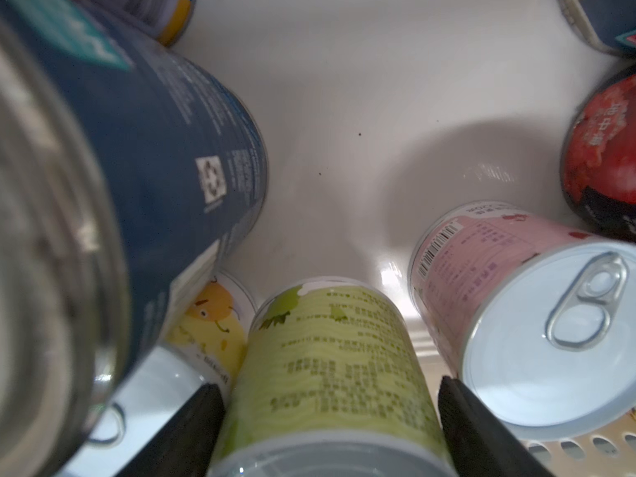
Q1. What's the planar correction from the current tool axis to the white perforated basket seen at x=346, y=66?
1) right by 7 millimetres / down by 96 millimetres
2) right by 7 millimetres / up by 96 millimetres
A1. 2) right by 7 millimetres / up by 96 millimetres

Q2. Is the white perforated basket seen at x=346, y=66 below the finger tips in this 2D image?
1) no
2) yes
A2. 1) no

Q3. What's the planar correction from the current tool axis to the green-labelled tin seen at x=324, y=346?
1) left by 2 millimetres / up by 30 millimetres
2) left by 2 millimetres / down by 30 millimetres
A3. 1) left by 2 millimetres / up by 30 millimetres

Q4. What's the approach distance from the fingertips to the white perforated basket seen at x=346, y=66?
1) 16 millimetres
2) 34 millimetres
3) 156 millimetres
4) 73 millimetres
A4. 4) 73 millimetres

